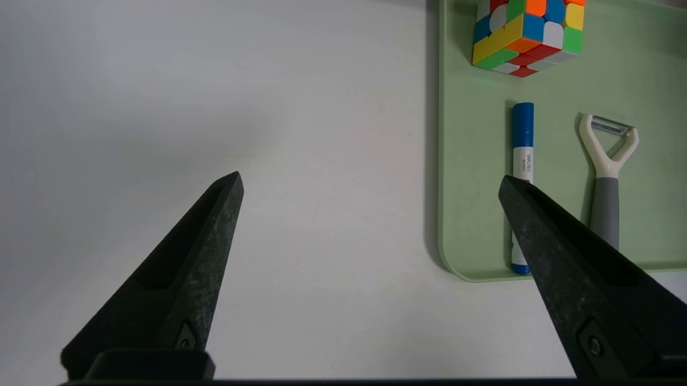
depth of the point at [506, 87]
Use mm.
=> Around 303 mm.
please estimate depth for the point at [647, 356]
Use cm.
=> 6.4 cm.
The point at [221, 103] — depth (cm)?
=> About 23.8 cm.
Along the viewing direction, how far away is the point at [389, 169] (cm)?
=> It's 27.1 cm away.
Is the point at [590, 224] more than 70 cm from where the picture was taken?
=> no
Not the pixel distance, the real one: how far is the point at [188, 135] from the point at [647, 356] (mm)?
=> roughly 243 mm
